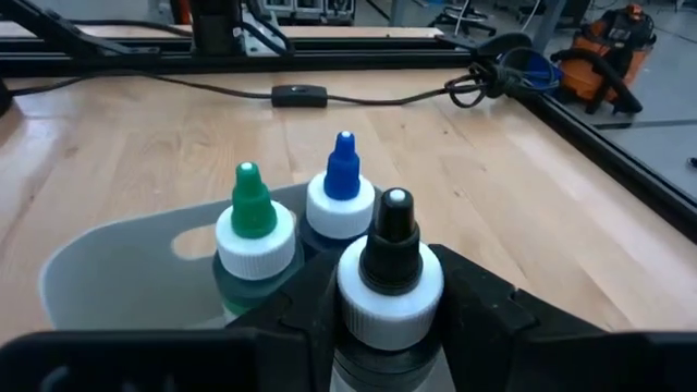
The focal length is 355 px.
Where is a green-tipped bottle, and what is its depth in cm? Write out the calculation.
Position in the image: (253, 222)
Edge pixels: (217, 247), (293, 227)
Apparent size = sqrt((293 - 217)^2 + (247 - 227)^2) = 79 px
Real size: about 2.6 cm
Depth = focal length * real size / apparent size = 355 * 2.6 / 79 = 11.7 cm
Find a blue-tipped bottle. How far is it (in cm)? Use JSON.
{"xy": [341, 196], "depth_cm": 13.1}
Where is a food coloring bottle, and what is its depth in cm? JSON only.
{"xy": [389, 273], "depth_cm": 8.2}
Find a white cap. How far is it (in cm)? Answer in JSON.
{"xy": [381, 320], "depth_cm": 8.2}
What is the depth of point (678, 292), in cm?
24.0
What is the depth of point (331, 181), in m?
0.130
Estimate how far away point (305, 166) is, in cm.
31.0
